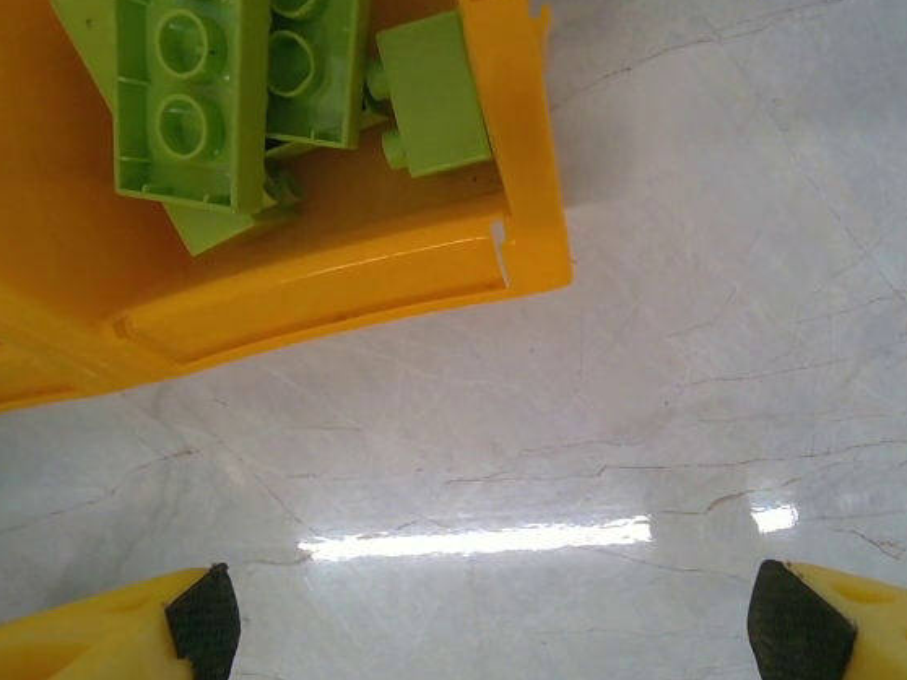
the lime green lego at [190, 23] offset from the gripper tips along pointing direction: 0.079 m
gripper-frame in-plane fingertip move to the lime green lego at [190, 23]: left: 0.062 m; up: 0.077 m
